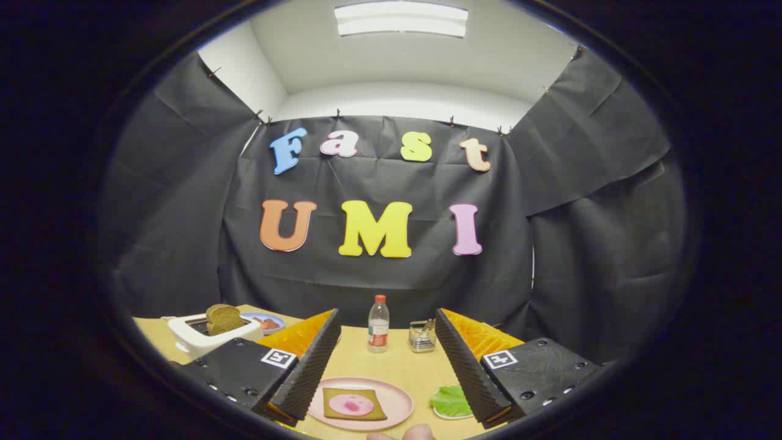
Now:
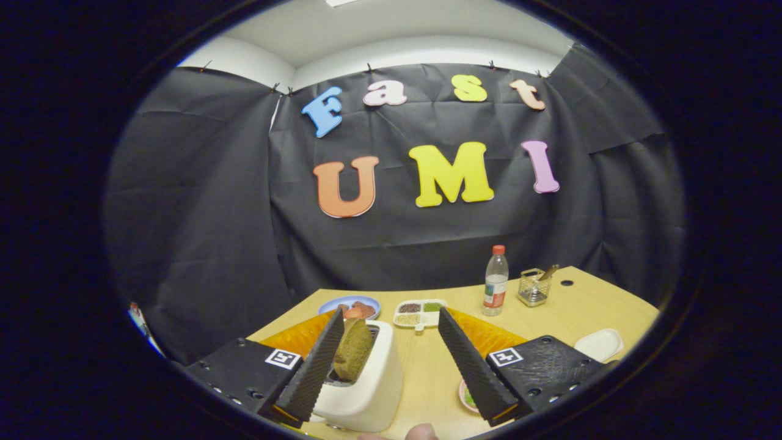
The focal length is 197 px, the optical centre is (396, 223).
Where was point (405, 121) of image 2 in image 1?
[348, 174]
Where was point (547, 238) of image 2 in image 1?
[464, 295]
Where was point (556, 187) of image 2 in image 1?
[478, 250]
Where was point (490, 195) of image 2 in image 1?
[407, 253]
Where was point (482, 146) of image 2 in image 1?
[409, 207]
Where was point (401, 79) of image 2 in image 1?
[358, 131]
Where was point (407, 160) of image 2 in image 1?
[339, 211]
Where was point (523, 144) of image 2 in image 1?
[451, 207]
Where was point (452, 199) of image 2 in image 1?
[371, 252]
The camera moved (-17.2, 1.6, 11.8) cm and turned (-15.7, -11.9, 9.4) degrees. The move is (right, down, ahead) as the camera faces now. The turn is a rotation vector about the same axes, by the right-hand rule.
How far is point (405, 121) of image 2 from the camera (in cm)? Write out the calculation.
Same point in image 1: (348, 174)
Lens distortion: too large to triangulate
Depth by eye ≈ 83.6 cm
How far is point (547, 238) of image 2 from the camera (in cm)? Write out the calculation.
Same point in image 1: (464, 295)
Lens distortion: too large to triangulate
Depth by eye ≈ 76.7 cm
